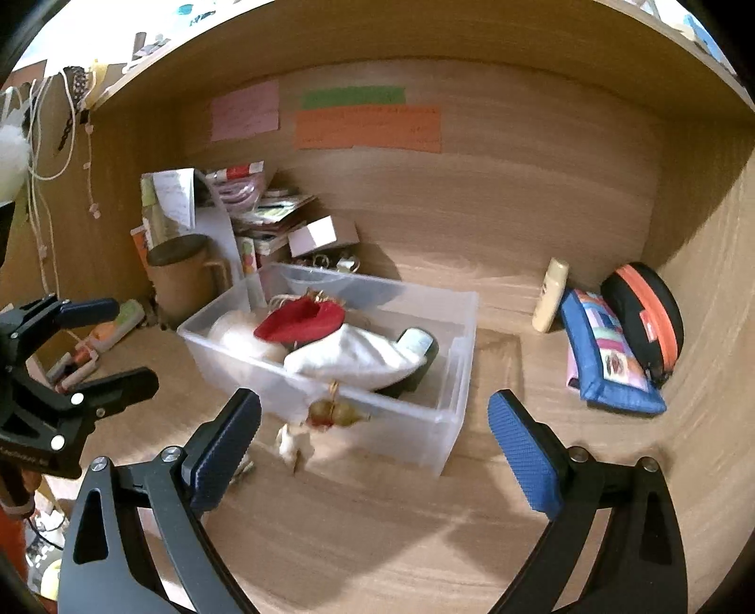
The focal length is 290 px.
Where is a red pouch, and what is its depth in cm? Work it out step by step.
Position in the image: (302, 320)
Opposite edges: (258, 338), (340, 306)
Apparent size = sqrt((340 - 258)^2 + (338 - 306)^2) = 88 px
True size ≈ 8.5 cm
Distance from the camera = focal length * true size / apparent size = 290 * 8.5 / 88 = 28.0 cm
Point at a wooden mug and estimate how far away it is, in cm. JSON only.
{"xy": [179, 269], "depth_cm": 30.0}
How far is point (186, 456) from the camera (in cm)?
6.3
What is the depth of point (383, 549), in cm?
15.2
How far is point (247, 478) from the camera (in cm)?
19.3
